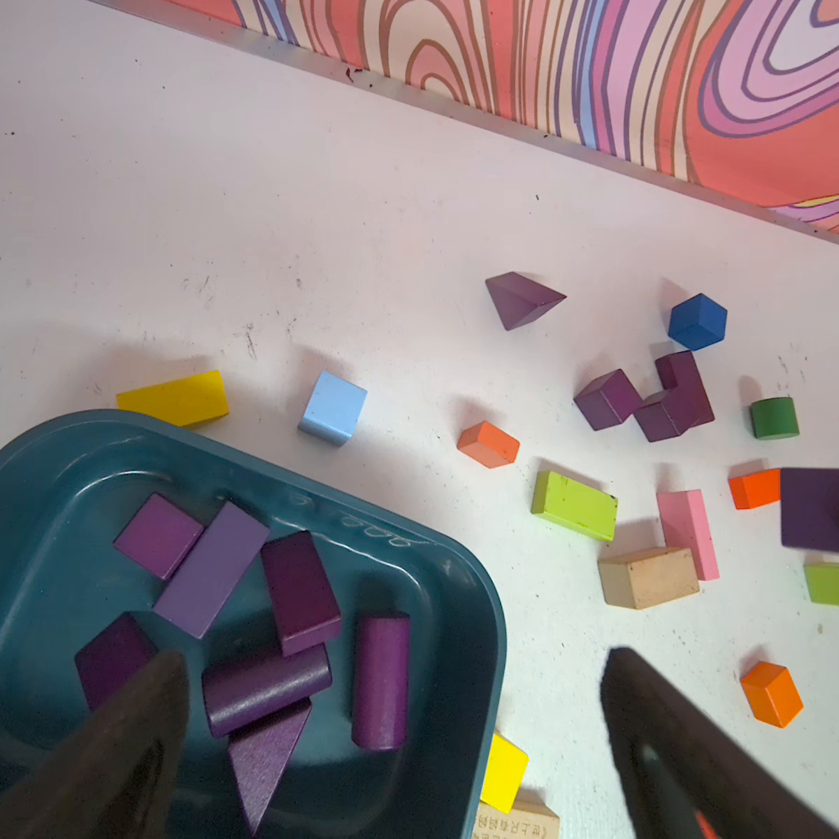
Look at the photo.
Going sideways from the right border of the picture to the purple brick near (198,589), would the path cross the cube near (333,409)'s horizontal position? yes
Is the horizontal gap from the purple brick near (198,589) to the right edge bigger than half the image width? yes
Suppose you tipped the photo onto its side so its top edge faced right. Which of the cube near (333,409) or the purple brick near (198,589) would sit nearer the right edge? the cube
